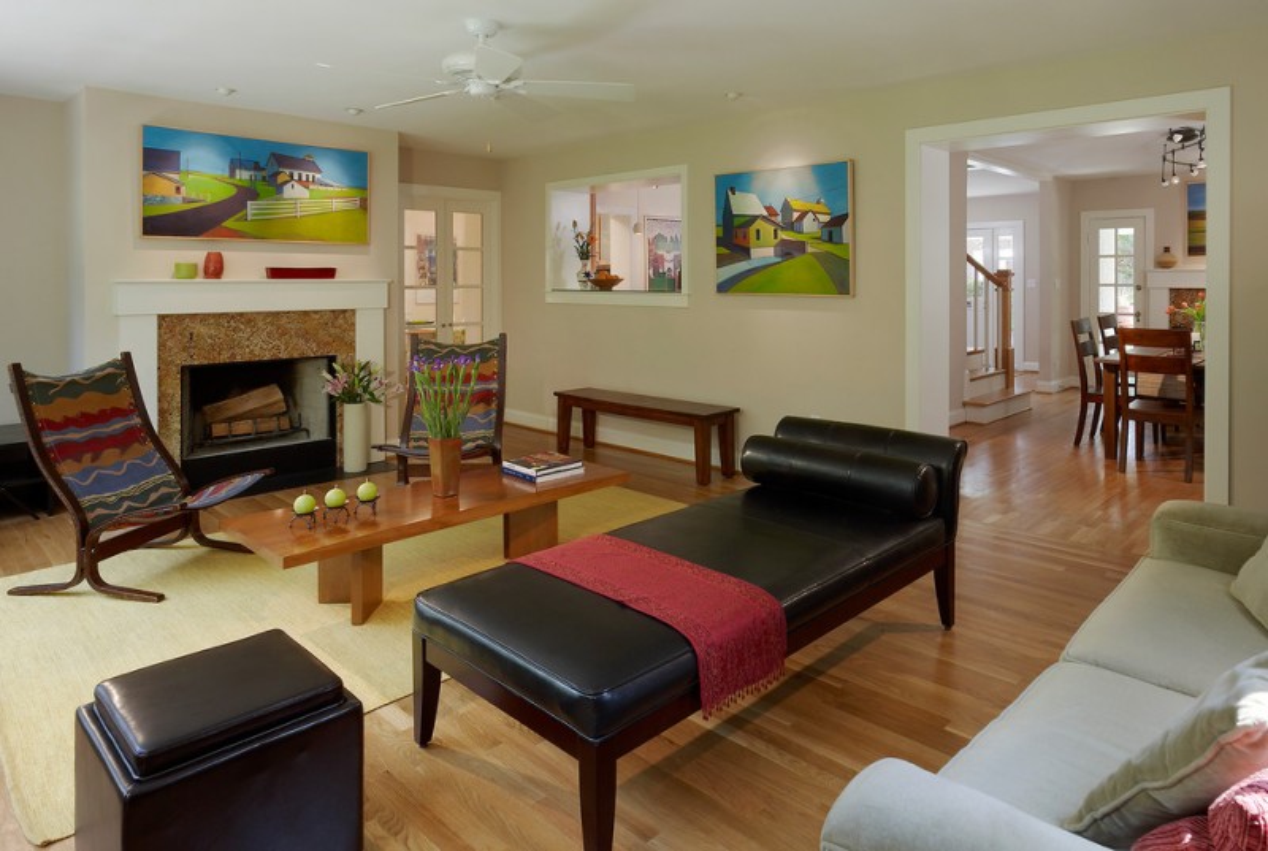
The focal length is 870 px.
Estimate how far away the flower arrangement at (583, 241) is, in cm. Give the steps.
Edges: (577, 220), (579, 260)
Real span ≈ 33.9 cm
Span in the image = √((579 - 577)² + (260 - 220)²) = 40 px
Depth = focal length · real span / span in the image = 870 · 33.9 / 40 = 737.3 cm
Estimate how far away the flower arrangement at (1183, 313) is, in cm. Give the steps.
Edges: (1186, 289), (1186, 329)
Real span ≈ 29.0 cm
Span in the image = 329 - 289 = 40 px
Depth = focal length · real span / span in the image = 870 · 29.0 / 40 = 630.8 cm
